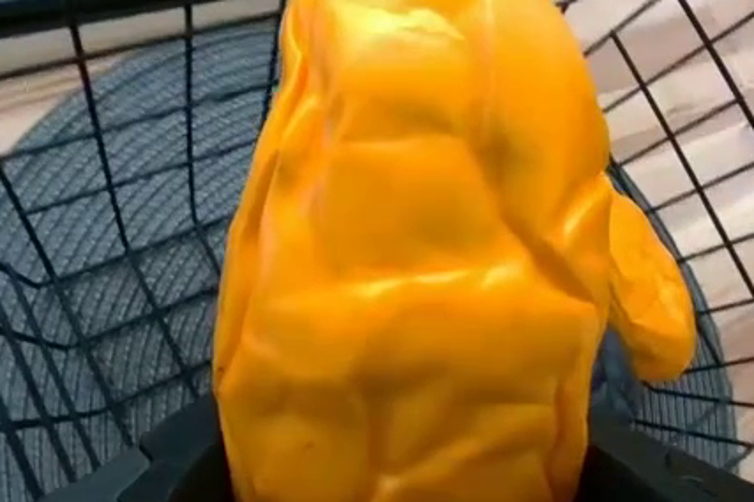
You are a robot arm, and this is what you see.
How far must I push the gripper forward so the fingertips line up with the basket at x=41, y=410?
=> Close to 73 millimeters.
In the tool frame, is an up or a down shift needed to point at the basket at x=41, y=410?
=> It's down in the gripper's frame.
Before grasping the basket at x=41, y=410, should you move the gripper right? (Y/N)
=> N
